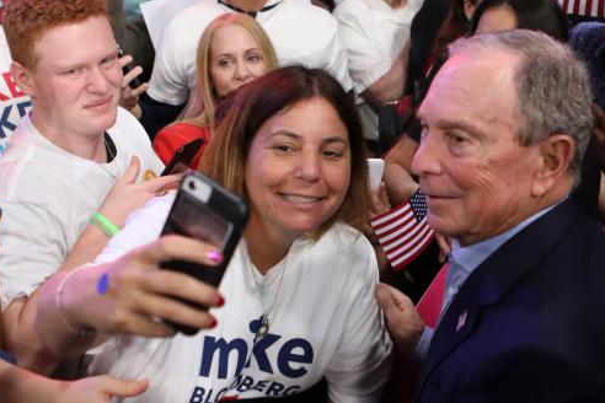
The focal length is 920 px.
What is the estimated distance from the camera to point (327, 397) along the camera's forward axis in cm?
242

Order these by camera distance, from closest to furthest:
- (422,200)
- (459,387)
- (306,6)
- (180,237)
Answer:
(180,237) → (459,387) → (422,200) → (306,6)

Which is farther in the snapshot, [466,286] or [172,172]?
[172,172]

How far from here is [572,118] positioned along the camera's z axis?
6.31ft

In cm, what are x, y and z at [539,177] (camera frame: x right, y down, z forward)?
(49, -5, 192)

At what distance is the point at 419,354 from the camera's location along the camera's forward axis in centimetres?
245

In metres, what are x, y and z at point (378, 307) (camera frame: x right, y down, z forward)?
(0.19, 0.27, 2.37)

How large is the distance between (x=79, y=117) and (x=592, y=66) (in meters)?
1.98

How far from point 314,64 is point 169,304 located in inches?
121

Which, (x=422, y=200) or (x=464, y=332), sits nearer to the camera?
(x=464, y=332)

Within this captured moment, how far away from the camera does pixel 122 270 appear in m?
1.45

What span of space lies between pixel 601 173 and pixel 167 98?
1937 millimetres

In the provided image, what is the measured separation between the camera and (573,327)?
1711 mm

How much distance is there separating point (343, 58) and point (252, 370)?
2614mm

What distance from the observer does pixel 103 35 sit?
2.71m

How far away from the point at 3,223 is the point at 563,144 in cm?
143

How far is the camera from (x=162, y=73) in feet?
13.6

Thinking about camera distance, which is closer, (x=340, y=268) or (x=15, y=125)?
(x=340, y=268)

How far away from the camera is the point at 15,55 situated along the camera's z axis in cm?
270

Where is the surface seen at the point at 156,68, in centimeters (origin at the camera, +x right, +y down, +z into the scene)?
(-66, -60, 417)

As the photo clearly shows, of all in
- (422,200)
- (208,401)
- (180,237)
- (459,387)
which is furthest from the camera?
(422,200)

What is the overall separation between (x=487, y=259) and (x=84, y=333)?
0.84 meters

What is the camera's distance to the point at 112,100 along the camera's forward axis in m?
2.69
